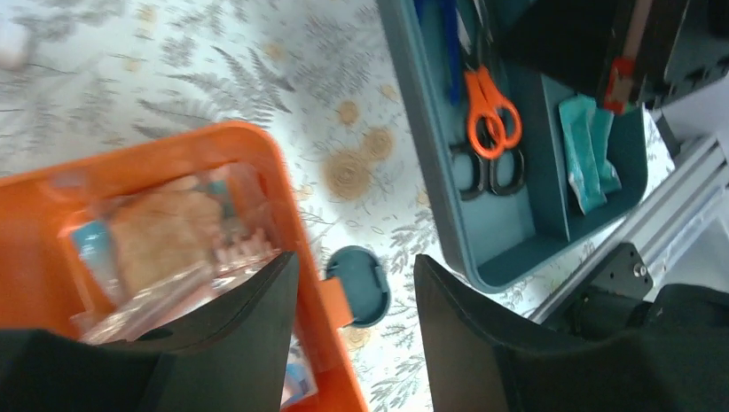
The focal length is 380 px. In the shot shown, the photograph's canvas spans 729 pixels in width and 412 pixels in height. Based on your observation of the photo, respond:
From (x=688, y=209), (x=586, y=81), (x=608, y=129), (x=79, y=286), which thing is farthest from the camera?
(x=688, y=209)

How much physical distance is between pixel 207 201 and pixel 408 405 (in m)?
0.259

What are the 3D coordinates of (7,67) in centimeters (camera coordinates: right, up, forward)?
(-24.4, 9.4, 25.9)

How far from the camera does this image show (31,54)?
26.7 cm

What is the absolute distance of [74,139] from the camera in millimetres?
274

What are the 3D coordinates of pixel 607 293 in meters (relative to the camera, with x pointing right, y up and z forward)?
(0.262, -0.095, 0.407)

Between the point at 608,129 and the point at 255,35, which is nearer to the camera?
the point at 608,129

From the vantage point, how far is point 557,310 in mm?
412

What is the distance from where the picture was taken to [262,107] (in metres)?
0.318

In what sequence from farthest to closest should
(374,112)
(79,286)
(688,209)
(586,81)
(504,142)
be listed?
(688,209) > (374,112) > (79,286) > (504,142) > (586,81)

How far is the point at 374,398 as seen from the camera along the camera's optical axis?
0.344 meters

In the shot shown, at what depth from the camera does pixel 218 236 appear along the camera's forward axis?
0.949 ft

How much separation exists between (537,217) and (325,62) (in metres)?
0.219

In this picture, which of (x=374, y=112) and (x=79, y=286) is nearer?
(x=79, y=286)

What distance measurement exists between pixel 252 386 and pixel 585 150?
0.785 feet

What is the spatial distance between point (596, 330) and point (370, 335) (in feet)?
0.773

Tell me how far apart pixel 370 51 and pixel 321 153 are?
0.349 ft

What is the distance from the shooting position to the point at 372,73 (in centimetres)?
35.1

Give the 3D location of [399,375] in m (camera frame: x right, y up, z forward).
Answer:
(0.033, -0.158, 0.352)

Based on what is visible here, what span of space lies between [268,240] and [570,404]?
0.880 feet

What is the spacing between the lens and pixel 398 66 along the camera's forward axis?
0.184 m

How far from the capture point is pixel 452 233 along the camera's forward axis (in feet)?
0.651

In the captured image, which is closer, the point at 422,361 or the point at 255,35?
the point at 255,35
